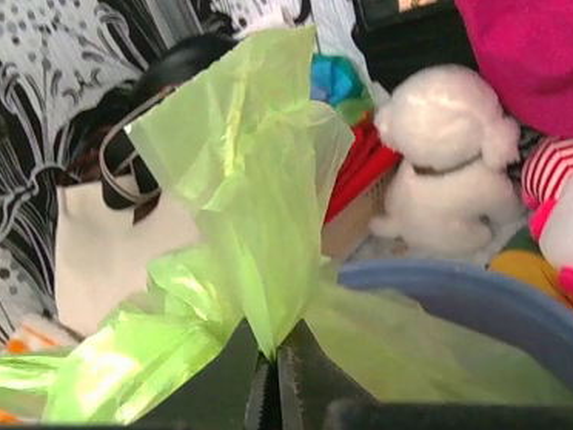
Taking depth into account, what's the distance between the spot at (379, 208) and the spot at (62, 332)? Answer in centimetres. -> About 42.0 cm.
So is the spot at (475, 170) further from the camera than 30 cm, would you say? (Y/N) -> Y
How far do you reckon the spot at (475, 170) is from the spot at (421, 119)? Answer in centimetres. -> Close to 8.6 cm.
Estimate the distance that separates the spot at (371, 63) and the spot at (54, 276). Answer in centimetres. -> Around 47.7 cm, point to point.
